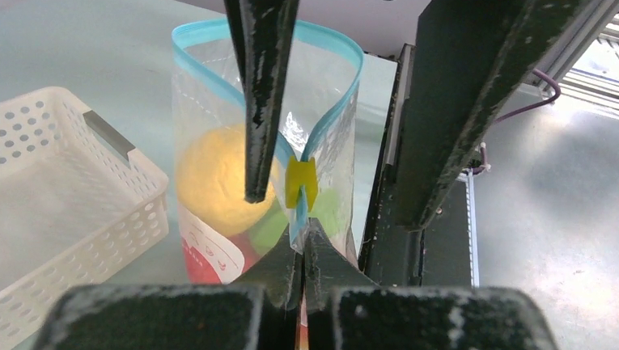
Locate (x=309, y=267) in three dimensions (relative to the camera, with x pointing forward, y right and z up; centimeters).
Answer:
(9.2, 0.0, -2.5)

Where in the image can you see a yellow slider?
(300, 184)

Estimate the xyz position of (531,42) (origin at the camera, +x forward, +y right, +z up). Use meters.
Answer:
(0.072, 0.046, 0.028)

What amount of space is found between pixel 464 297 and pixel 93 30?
766mm

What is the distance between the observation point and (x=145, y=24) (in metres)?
0.665

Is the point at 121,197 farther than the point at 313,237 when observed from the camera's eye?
Yes

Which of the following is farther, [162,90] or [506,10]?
[162,90]

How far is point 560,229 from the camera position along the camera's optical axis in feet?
1.542

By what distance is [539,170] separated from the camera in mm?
545

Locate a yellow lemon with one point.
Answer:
(214, 177)

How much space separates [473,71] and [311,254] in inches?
2.48

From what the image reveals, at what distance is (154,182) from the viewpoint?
33.1cm

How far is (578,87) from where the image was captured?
747mm

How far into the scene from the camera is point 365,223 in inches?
17.33

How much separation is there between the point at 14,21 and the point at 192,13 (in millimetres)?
304

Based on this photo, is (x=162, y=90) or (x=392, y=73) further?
(x=392, y=73)

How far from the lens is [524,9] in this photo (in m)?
0.069

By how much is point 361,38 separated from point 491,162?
40.4 centimetres

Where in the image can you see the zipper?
(206,73)

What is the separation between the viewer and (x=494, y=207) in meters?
0.479
